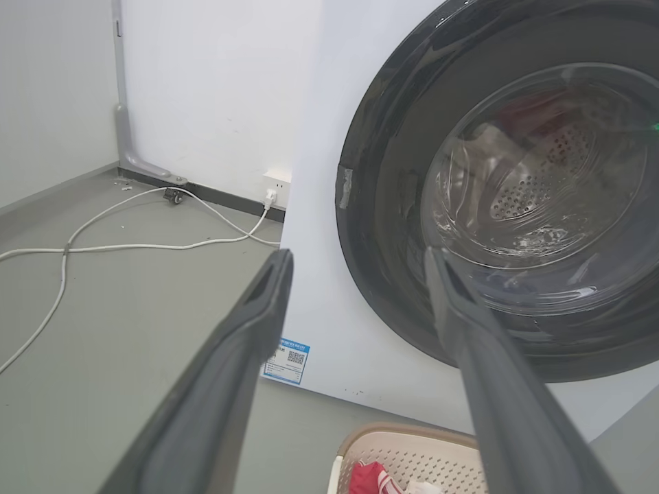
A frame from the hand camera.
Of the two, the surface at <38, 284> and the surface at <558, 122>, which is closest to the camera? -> the surface at <558, 122>
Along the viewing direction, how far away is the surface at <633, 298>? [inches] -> 15.2 in, roughly.
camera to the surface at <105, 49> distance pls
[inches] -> It's about 38.3 in away.
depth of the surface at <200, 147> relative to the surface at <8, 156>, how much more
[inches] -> By about 12.3 in.
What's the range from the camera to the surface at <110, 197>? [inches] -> Roughly 46.0 in.
